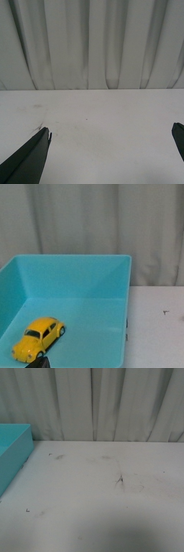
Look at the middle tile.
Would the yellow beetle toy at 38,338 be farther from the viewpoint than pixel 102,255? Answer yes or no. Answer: No.
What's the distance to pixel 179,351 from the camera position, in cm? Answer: Approximately 46.2 centimetres.
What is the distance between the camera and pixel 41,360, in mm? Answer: 95 millimetres or so.
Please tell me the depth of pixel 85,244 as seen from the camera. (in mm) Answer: It's roughly 620 millimetres from the lens.
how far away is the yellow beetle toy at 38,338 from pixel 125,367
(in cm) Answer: Just about 14.5 centimetres.
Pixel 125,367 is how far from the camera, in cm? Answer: 43.9 centimetres.
